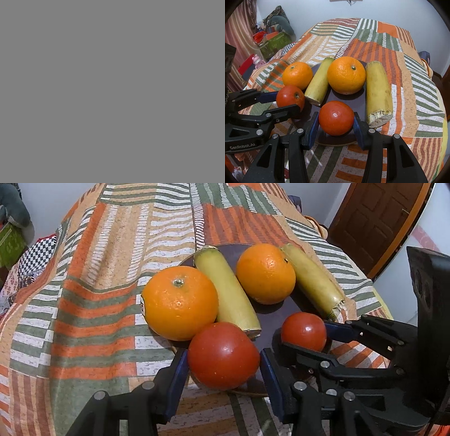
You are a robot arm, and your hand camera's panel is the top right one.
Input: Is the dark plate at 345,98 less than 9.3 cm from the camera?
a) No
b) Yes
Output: a
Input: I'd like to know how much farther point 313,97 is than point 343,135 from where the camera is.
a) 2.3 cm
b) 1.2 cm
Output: a
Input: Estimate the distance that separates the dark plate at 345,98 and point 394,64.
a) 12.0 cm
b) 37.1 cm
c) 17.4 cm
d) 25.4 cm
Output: c
